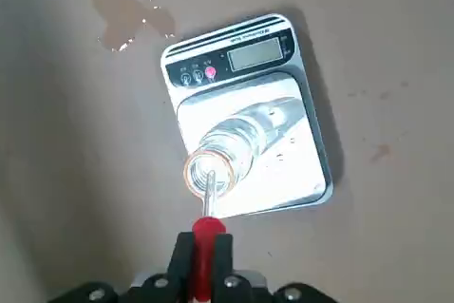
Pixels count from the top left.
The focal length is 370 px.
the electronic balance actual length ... 20.0 cm
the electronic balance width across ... 14.2 cm
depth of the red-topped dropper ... 15.1 cm
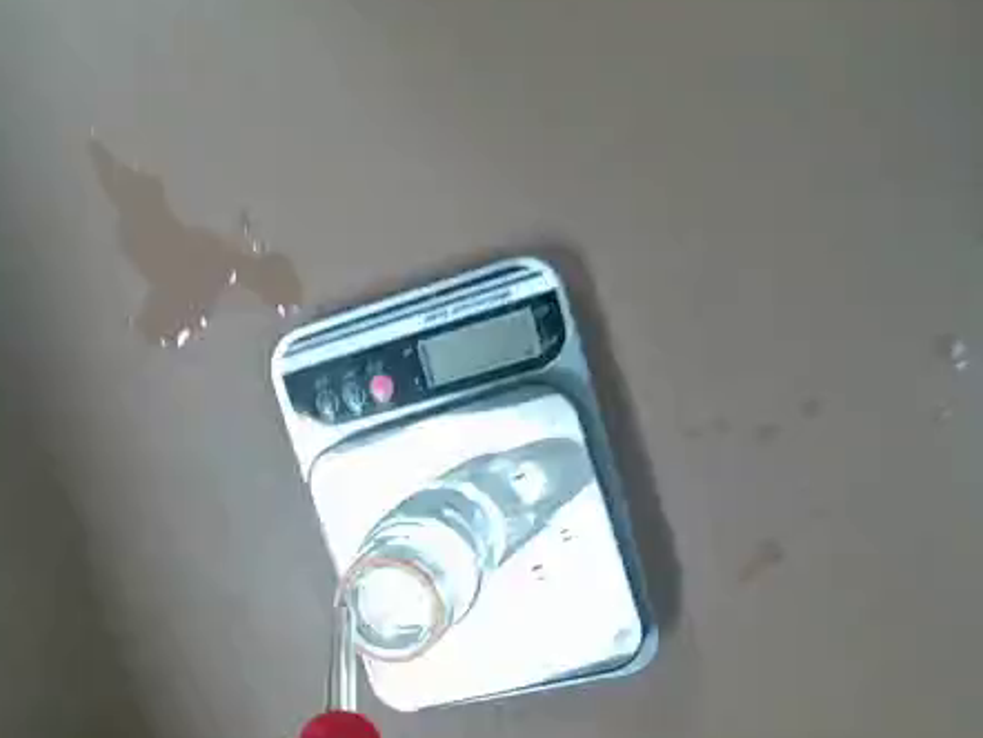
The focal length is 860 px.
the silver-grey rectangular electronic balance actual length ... 20.5 cm
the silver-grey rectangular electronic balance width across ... 14.3 cm
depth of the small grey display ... 40.0 cm
